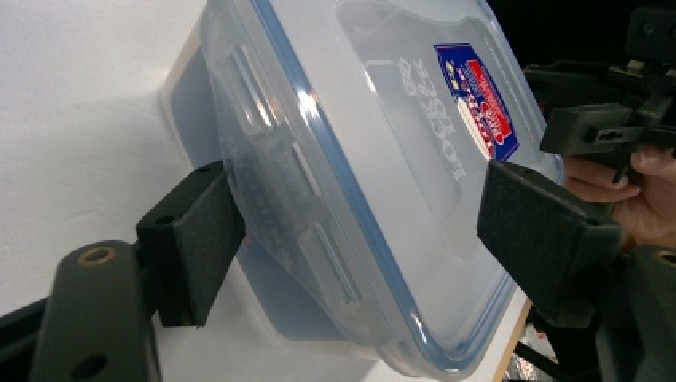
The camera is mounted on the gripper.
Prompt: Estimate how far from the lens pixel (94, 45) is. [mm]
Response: 115

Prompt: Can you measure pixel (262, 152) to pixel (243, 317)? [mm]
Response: 71

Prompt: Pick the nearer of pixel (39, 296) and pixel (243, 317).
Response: pixel (39, 296)

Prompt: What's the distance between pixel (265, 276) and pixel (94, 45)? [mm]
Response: 97

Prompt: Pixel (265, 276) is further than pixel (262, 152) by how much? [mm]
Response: 41

